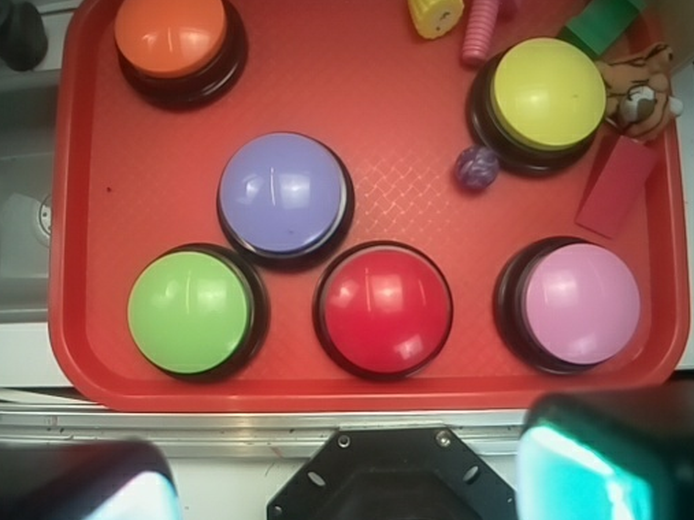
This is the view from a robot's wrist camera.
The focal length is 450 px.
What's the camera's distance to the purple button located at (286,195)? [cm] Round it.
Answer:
Approx. 26 cm
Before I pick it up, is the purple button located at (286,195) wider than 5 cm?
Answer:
Yes
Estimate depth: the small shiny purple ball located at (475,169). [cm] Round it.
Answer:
Approx. 27 cm
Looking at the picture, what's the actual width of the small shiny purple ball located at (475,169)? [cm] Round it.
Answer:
Approx. 3 cm
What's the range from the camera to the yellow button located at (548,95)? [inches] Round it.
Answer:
Approx. 10 in
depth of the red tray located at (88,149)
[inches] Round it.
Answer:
Approx. 12 in
